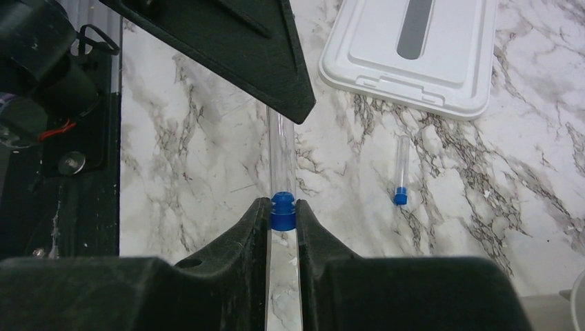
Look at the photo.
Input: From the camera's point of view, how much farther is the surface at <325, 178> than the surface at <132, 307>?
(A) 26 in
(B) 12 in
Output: B
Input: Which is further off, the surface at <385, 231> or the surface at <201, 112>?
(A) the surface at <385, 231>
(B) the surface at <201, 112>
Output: B
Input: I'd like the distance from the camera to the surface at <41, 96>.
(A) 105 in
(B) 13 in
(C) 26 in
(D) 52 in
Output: B
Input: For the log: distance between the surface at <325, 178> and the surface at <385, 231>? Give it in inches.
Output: 3 in
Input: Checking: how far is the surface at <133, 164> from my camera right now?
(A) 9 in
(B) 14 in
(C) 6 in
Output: B
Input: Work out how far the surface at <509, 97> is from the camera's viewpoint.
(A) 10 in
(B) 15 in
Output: B
